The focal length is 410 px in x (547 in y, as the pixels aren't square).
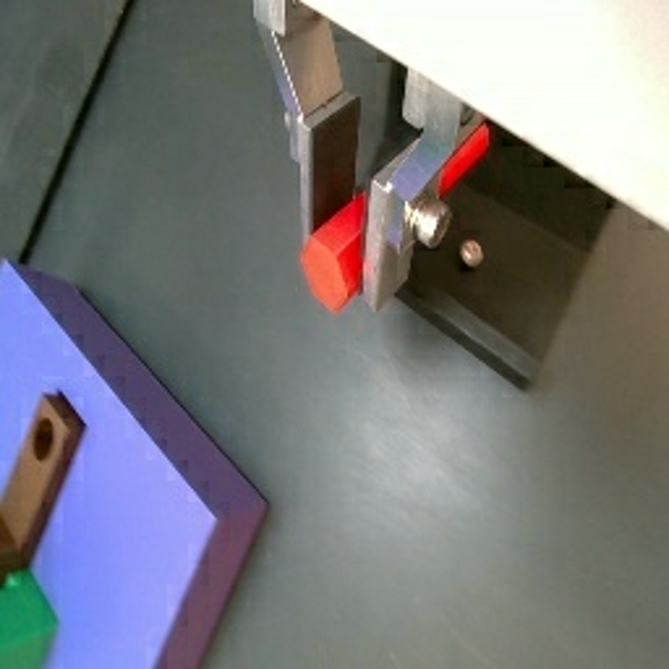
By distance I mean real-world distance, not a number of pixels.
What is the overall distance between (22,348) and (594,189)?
34.0 centimetres

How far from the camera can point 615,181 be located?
6.3 centimetres

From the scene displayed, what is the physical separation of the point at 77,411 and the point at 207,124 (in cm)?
17.7

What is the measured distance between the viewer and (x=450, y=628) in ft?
0.659

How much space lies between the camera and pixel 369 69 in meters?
0.259

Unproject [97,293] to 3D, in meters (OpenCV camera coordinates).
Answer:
(-0.186, -0.026, 0.330)

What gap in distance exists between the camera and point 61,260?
0.353 m

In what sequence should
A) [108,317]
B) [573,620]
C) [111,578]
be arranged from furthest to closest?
[108,317]
[111,578]
[573,620]

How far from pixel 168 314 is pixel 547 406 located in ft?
0.809

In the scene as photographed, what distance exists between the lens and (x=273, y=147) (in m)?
0.280

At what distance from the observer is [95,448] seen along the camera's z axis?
235 millimetres

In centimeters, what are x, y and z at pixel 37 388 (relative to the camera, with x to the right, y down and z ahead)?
(-18.6, 2.5, 26.1)

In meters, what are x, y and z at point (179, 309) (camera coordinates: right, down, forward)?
(-0.106, -0.015, 0.295)

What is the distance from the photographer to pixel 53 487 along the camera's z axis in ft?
0.777

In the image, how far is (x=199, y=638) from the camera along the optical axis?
0.778 feet

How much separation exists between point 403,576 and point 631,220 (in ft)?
0.565

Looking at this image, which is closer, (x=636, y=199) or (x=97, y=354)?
(x=636, y=199)

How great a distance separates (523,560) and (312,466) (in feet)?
0.377

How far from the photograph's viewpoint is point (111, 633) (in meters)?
0.214

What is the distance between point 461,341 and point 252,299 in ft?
0.450

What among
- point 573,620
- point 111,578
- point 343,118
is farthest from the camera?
point 111,578

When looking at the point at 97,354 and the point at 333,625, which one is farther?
the point at 97,354

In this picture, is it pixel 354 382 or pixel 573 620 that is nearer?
pixel 573 620
